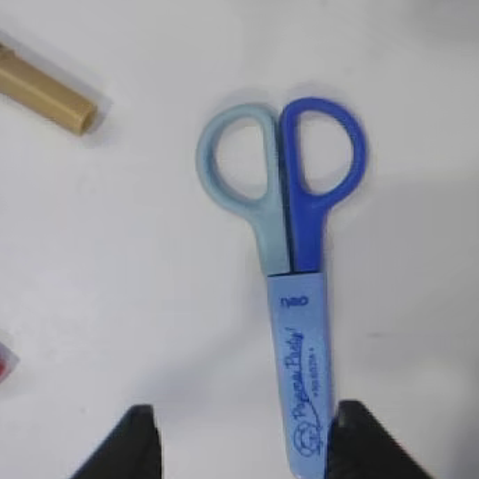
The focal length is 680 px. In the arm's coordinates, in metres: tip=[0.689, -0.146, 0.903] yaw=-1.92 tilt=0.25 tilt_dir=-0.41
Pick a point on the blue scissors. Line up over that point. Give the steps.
Blue scissors: at (290, 283)
Where the gripper would land: (230, 302)
Error right in the image: about 0.018 m
Error up in the image: about 0.007 m
Image right, in the arm's axes = (cos(yaw), sin(yaw)) = (cos(-1.92), sin(-1.92)) = (-0.342, -0.940)
Image up, in the arm's axes = (-sin(yaw), cos(yaw)) = (0.940, -0.342)
Move = error right * image right + error up * image up = 0.018 * (-0.342, -0.940) + 0.007 * (0.940, -0.342) = (0.000, -0.019) m
New position = tip + move = (0.689, -0.146) + (0.000, -0.019) = (0.689, -0.165) m
Distance to move = sqrt(0.000^2 + (-0.019)^2) = 0.019 m
Lined up before the move (within 0.02 m)? 0.019 < 0.02, so yes
